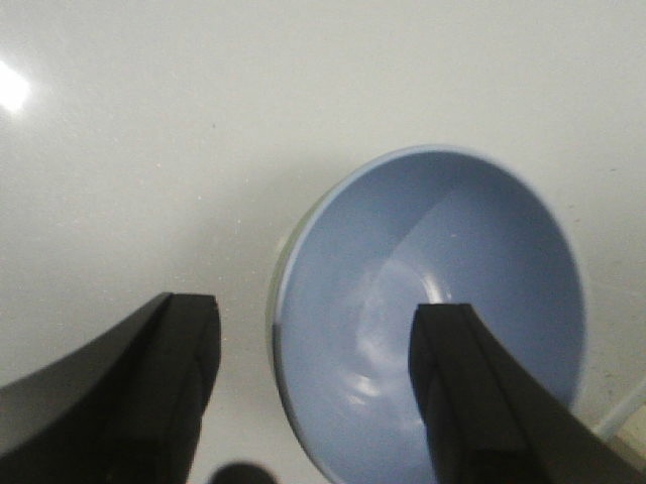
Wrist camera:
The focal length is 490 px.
Operator: Tell me how far into the scene the surface at 486,304 sits, measured from the camera. Answer in a sentence.
Robot: Relative to the camera, the surface at 486,304 sits at a depth of 238 mm.
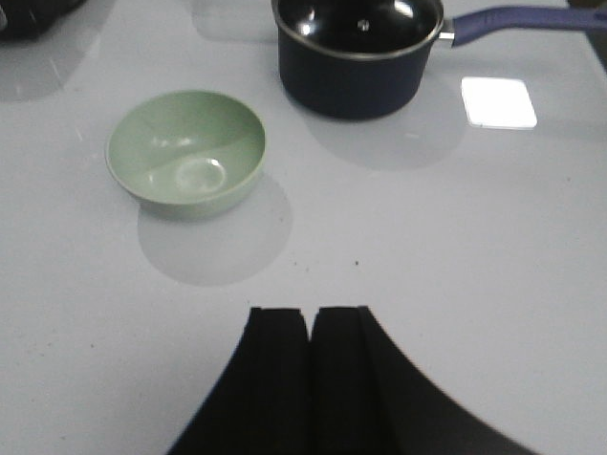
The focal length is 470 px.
Operator: Tell me how far into the scene the surface at 508,329 sits, measured from the camera. Answer in a sentence.
Robot: Relative to the camera, the surface at 508,329 sits at a depth of 379 mm.
